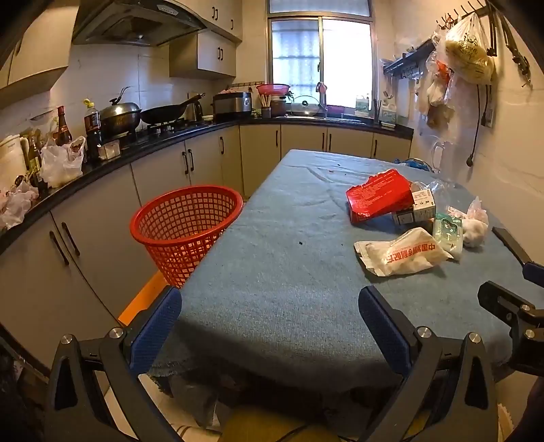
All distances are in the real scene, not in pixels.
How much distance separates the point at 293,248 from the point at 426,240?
0.569 feet

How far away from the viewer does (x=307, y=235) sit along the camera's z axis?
0.923 ft

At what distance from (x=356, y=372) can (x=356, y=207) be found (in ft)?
0.777

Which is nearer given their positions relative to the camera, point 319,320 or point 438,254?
point 319,320

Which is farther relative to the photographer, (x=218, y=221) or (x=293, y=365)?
(x=218, y=221)

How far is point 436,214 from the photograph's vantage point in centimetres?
26.6

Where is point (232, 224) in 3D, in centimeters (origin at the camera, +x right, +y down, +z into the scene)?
(-5.5, -0.2, 30.2)

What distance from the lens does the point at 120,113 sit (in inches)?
27.91

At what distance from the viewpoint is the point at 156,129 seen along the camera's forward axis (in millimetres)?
918

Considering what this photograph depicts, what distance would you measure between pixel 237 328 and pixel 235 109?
68.44 inches

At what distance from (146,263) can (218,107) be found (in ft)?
4.572

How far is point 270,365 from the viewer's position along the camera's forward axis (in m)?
0.146

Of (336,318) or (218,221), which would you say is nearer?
(336,318)

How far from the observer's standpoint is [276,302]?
186 mm

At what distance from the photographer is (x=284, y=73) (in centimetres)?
182.0

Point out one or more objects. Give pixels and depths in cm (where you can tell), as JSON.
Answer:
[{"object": "kitchen counter", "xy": [135, 149], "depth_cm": 69.4}, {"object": "red mesh basket", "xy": [186, 226]}, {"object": "white bag", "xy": [405, 255], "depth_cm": 20.2}]

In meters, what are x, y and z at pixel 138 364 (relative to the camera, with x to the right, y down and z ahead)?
(-0.051, 0.053, 0.055)

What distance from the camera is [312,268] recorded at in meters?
0.225
